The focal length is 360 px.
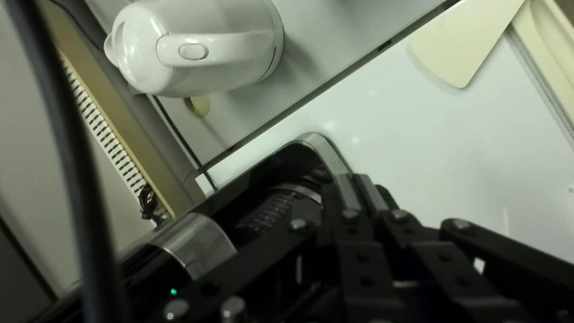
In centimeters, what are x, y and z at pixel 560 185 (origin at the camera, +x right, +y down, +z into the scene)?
(26.9, 2.3, 35.5)

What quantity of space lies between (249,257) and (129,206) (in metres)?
0.637

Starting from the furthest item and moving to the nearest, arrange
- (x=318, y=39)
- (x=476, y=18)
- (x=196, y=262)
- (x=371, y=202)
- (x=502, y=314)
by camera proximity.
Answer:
1. (x=318, y=39)
2. (x=476, y=18)
3. (x=196, y=262)
4. (x=371, y=202)
5. (x=502, y=314)

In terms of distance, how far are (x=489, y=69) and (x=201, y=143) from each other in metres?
0.584

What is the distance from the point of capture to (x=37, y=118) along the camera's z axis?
0.615 meters

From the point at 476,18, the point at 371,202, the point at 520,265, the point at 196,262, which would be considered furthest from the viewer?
the point at 476,18

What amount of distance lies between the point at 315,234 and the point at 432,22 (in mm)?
323

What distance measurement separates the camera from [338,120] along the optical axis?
1.452 feet

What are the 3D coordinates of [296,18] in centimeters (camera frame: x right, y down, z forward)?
(1.6, -24.2, 61.3)

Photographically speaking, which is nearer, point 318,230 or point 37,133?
point 318,230

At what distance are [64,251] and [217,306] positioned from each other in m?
0.588

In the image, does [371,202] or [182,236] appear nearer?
[371,202]

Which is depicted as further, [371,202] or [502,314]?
[371,202]

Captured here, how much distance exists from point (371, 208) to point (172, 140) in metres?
0.650

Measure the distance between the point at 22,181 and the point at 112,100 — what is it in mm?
197

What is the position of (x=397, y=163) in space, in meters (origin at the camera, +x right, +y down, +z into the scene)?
(0.129, 0.003, 0.424)

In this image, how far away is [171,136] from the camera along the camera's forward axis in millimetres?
735

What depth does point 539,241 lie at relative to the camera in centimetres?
37.7

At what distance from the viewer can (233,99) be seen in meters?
0.709

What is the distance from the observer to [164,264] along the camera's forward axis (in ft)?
0.794

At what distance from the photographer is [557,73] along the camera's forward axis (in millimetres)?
331

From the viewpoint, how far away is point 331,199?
15.1 cm

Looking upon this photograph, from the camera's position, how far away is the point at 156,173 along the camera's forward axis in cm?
65.8
